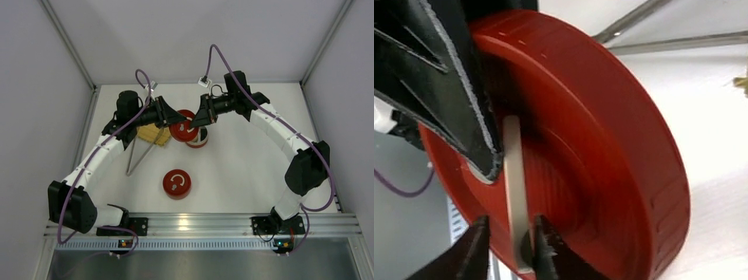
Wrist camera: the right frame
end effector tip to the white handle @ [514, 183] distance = 26 mm
